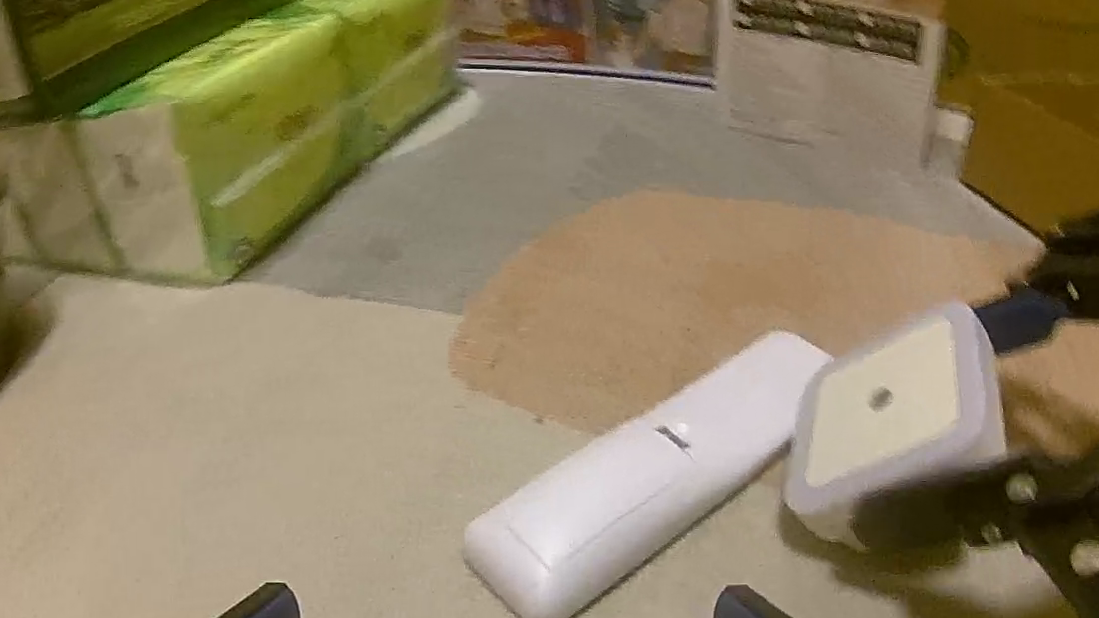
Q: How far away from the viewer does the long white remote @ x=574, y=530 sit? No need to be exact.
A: 19 centimeters
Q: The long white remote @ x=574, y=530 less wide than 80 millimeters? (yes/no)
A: Yes
